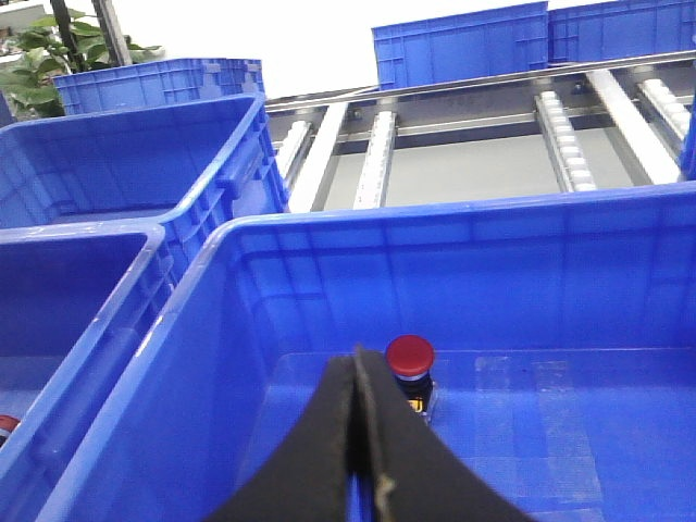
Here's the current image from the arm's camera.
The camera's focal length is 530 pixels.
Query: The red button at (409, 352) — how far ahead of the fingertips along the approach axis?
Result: Approx. 25.5cm
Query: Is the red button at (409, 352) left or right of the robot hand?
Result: Right
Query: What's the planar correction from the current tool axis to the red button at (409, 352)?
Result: 4.7cm right / 14.6cm down
